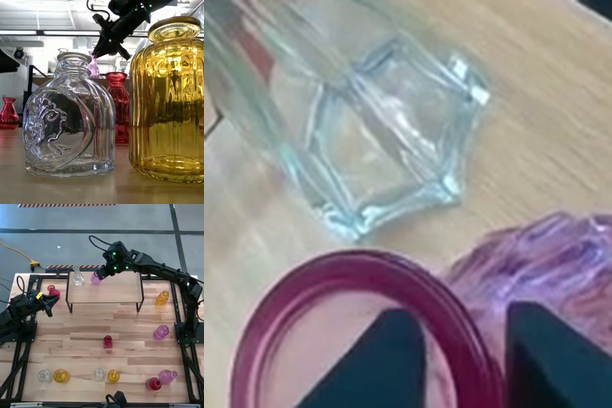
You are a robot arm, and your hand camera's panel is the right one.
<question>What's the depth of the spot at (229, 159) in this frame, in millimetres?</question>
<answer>About 481 millimetres.</answer>
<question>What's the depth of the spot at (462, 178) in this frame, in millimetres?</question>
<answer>About 239 millimetres.</answer>
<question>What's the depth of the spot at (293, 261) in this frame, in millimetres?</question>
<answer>About 436 millimetres.</answer>
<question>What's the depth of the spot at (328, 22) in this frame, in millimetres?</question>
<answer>About 209 millimetres.</answer>
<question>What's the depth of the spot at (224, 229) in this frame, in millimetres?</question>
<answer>About 464 millimetres.</answer>
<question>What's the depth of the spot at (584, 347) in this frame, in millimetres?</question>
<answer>About 92 millimetres.</answer>
